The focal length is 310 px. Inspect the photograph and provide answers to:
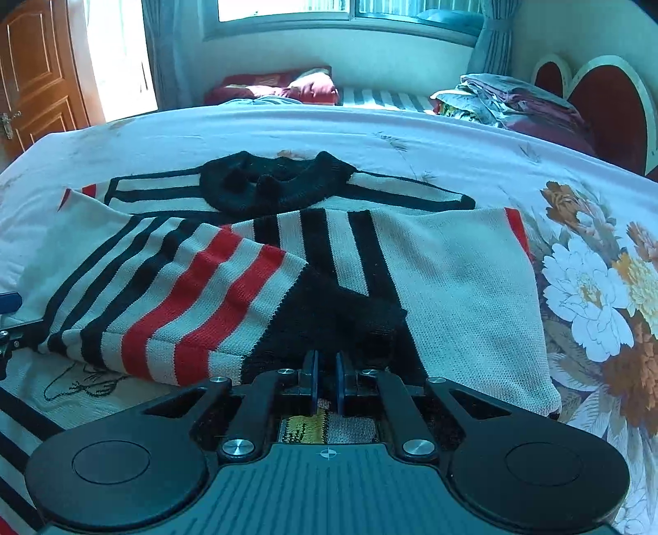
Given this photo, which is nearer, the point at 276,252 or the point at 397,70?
the point at 276,252

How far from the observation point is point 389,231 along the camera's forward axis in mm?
230

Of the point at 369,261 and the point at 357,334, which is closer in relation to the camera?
the point at 357,334

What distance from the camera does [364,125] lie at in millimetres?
397

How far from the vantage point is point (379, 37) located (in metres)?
1.306

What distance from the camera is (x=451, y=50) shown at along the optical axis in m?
1.303

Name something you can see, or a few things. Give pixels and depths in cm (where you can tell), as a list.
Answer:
- wooden door (33, 82)
- floral bed sheet (588, 288): 21.2 cm

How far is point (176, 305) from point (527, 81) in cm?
213.7

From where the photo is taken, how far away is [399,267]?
0.212 m

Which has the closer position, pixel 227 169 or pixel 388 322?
pixel 388 322

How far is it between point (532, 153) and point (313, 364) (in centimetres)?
48.9

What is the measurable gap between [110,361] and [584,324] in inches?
13.84

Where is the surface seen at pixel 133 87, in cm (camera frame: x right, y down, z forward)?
(-234.5, -236.2, 254.7)

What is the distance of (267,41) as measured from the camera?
1.340 metres

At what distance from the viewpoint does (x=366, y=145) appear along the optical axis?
35.1 centimetres

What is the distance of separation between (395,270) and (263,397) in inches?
6.05

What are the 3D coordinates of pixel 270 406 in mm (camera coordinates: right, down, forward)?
(-15, 31, 73)

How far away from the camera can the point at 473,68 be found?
1.312 metres
